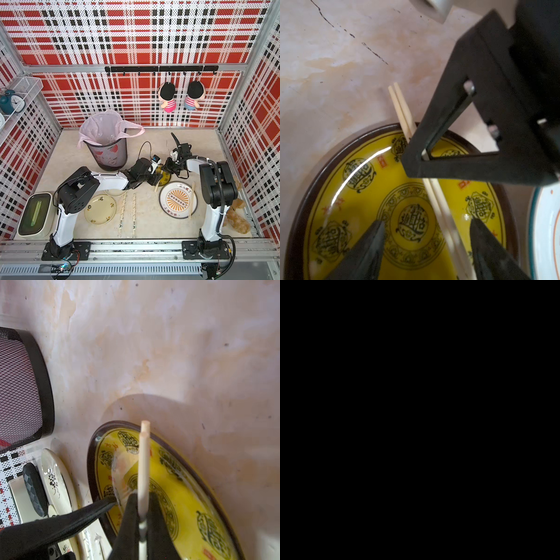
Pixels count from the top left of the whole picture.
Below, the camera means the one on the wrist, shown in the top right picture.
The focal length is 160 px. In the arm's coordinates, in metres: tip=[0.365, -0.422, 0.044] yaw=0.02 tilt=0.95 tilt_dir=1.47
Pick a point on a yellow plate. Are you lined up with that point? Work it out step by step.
Yellow plate: pixel (350, 194)
Where the gripper would land if lowered vertically: (420, 227)
Error right in the picture ≈ -0.054 m
Error up in the picture ≈ 0.020 m
Picture right, in the arm's axes = (cos(yaw), sin(yaw)) = (cos(0.02), sin(0.02)) = (1.000, 0.020)
Picture up, in the arm's axes = (-sin(yaw), cos(yaw)) = (-0.020, 1.000)
Move = error right × picture right + error up × picture up = -0.054 × (1.000, 0.020) + 0.020 × (-0.020, 1.000) = (-0.054, 0.019) m
Goal = tip + move = (0.365, -0.422) + (-0.054, 0.019) = (0.311, -0.403) m
Length of the move = √((-0.054)² + 0.019²) = 0.057 m
Lined up (within 0.02 m)? 0.057 ≥ 0.02, so no
